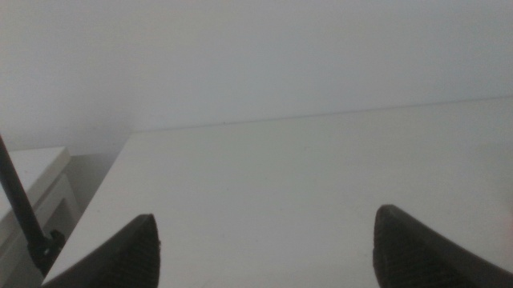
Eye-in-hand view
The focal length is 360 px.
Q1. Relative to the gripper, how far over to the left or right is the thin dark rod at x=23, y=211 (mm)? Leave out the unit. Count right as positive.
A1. -266

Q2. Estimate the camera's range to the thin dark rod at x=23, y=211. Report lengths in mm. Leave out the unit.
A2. 412

